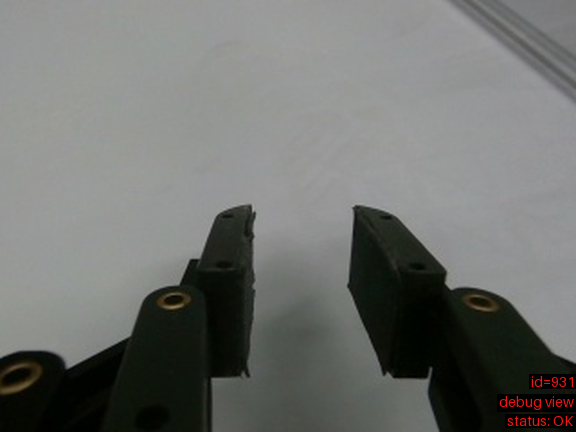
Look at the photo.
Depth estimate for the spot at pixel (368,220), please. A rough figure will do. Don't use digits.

Four inches.

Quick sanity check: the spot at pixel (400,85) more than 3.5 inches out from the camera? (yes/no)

Yes.

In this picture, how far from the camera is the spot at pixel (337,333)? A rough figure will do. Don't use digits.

Five inches.

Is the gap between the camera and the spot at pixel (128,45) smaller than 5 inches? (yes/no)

No.

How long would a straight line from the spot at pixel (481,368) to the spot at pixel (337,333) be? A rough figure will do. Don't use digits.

Three inches.

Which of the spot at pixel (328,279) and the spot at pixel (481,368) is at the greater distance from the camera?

The spot at pixel (328,279).

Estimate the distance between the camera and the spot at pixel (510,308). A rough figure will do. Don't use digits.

Three inches.

